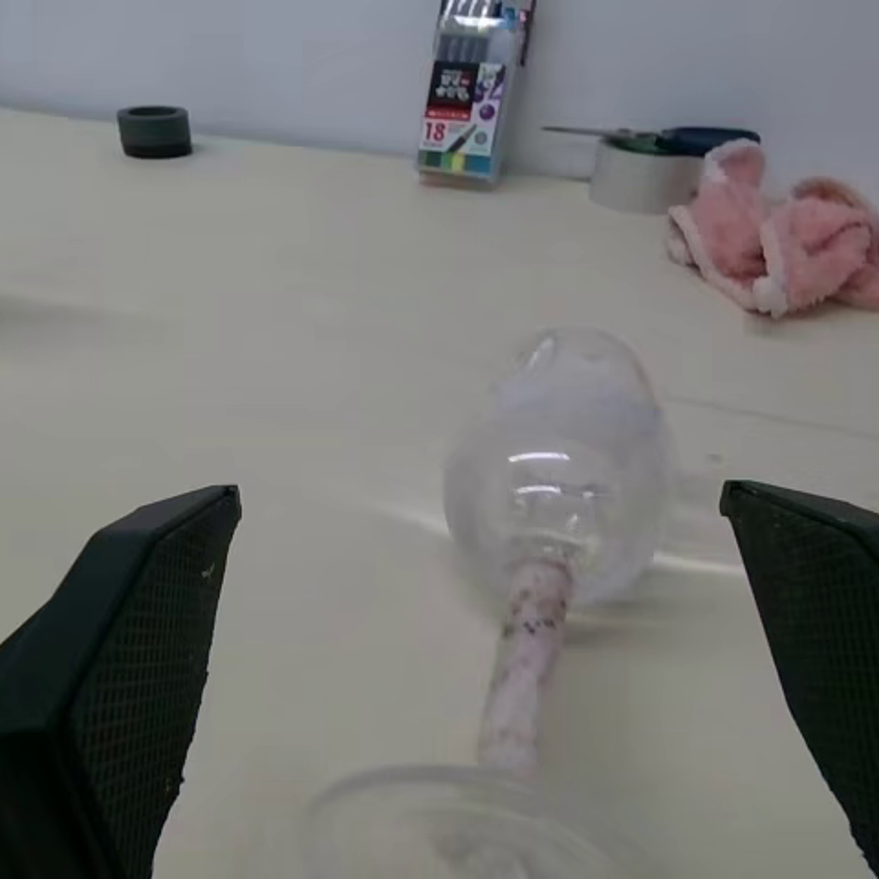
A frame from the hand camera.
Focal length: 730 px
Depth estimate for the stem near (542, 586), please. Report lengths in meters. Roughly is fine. 0.19 meters.
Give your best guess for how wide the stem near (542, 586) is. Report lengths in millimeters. 13 millimeters.
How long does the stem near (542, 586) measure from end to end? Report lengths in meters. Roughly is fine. 0.06 meters.
